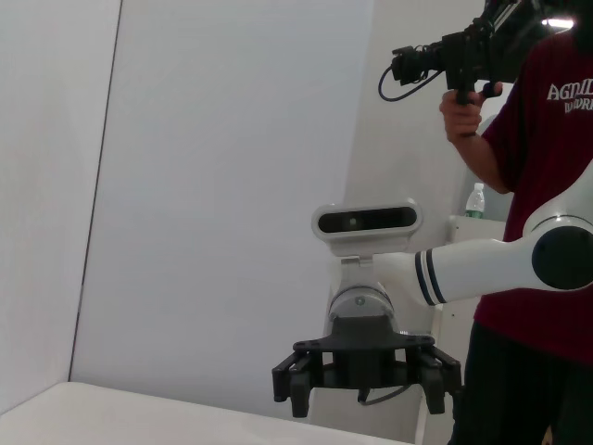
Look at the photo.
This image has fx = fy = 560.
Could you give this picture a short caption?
White robot arm beside a person

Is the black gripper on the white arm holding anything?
No, its jaws look empty.

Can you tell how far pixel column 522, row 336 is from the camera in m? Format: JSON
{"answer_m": 1.057}

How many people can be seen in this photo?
There is one person, partly in view.

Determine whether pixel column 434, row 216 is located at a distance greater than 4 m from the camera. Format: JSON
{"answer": false}

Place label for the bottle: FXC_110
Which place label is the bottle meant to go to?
FXC_110

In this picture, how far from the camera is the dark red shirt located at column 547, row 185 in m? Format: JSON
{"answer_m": 1.034}

